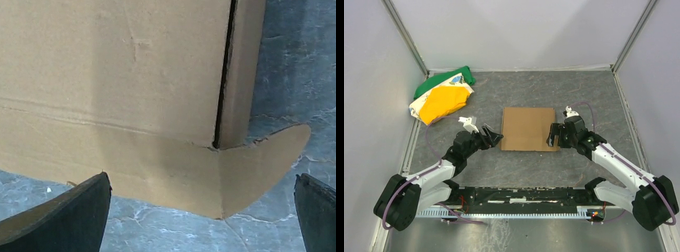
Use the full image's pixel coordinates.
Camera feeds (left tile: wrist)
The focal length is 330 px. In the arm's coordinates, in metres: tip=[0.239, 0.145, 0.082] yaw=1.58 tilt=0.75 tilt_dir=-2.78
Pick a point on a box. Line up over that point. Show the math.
Box: pixel (88, 46)
Where the gripper would land: (207, 176)
Offset right in the image ≈ -0.057 m
Offset up in the image ≈ 0.062 m
Image right, in the arm's axes = (cos(yaw), sin(yaw)) = (cos(1.58), sin(1.58)) = (-0.009, 1.000)
Image up, in the arm's axes = (-sin(yaw), cos(yaw)) = (-1.000, -0.009)
Move = offset right × image right + offset up × image up = -0.057 × (-0.009, 1.000) + 0.062 × (-1.000, -0.009) = (-0.061, -0.058) m
Goal = tip + move = (0.239, 0.145) + (-0.061, -0.058) = (0.178, 0.087) m
Distance to move = √((-0.061)² + (-0.058)²) = 0.084 m
Lined up before the move (within 0.02 m)? 0.084 ≥ 0.02, so no
